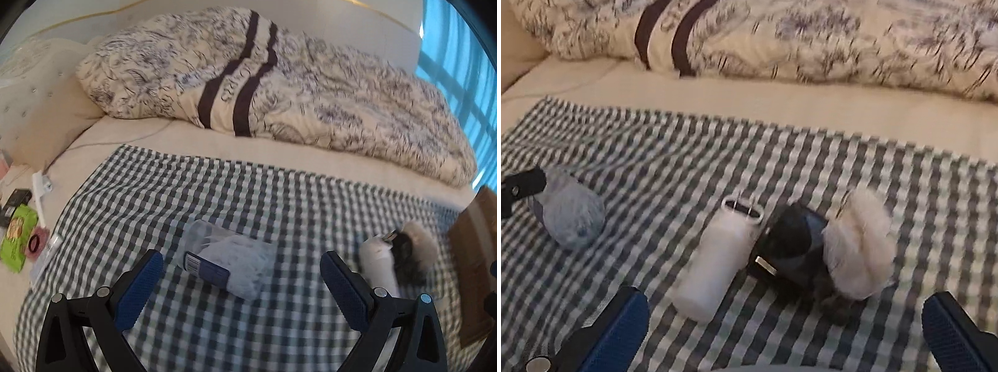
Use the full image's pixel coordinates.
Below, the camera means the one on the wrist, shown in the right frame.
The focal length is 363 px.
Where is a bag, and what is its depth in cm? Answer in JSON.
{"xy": [572, 211], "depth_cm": 30.5}
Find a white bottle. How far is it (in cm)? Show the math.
Location: (723, 255)
Edges: (696, 247), (739, 271)
Apparent span = √((739 - 696)² + (271 - 247)²) = 49 px
True span ≈ 3.6 cm
Depth = focal length · true span / apparent span = 363 · 3.6 / 49 = 26.7 cm
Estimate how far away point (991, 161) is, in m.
0.318
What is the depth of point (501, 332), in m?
0.252
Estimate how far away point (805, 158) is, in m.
0.361
